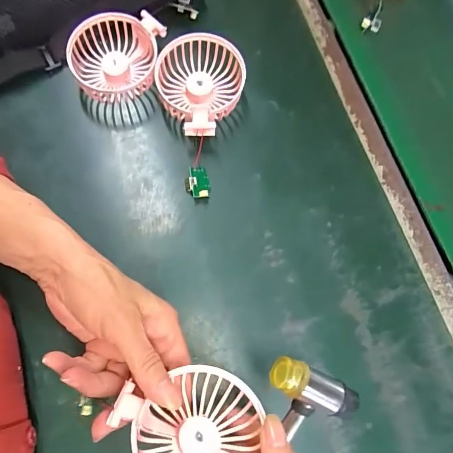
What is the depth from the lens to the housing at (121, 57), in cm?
38.3
